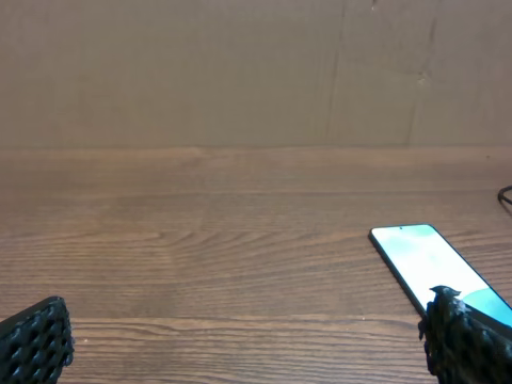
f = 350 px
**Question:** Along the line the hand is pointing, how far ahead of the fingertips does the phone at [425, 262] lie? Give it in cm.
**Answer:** 20.6 cm.

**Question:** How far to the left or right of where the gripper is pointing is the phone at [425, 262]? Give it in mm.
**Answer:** 186 mm to the right.

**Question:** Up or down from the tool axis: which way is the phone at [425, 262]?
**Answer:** Down.

